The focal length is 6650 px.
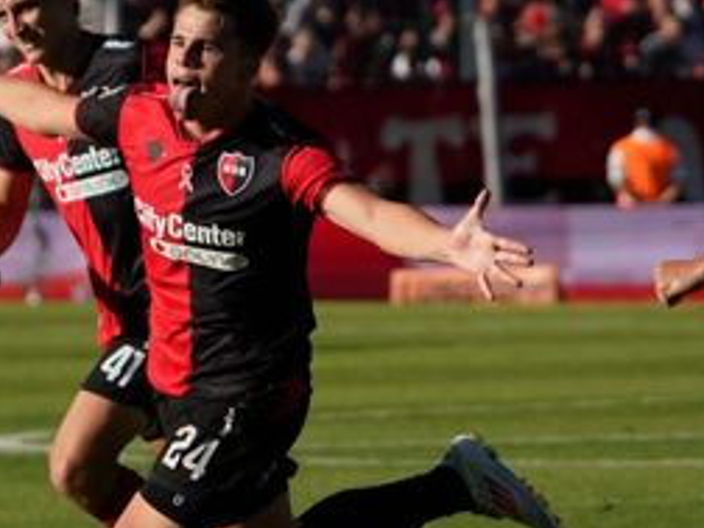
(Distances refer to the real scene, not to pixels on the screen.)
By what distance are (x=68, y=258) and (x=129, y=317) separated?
41.7 m

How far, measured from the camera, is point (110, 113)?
671 inches

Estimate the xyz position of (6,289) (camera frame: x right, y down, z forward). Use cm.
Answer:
(-327, 24, 6305)

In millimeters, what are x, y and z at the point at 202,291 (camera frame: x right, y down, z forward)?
(-371, 69, 16487)

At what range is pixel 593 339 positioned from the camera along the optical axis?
167 feet

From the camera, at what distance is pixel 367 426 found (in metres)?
37.2

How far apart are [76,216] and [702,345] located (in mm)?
28199

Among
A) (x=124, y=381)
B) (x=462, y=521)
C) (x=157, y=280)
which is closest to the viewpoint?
(x=157, y=280)

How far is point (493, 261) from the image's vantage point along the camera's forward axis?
1436 cm

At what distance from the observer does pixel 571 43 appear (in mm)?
65273

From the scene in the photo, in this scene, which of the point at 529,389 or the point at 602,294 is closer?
the point at 529,389

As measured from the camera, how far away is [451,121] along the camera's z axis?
2507 inches

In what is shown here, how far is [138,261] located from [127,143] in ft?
13.1

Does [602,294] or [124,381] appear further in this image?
[602,294]

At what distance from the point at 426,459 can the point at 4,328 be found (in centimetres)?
2177

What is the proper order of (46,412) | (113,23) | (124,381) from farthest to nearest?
(113,23), (46,412), (124,381)

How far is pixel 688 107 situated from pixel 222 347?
158 ft

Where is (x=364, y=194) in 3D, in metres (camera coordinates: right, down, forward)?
(0.03, -0.16, 15.65)

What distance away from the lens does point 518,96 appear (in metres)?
64.1

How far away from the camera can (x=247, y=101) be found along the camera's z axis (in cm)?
1645

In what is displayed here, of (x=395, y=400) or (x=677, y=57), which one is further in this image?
(x=677, y=57)

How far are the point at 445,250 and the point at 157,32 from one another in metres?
48.8

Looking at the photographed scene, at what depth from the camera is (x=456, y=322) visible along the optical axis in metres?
56.0
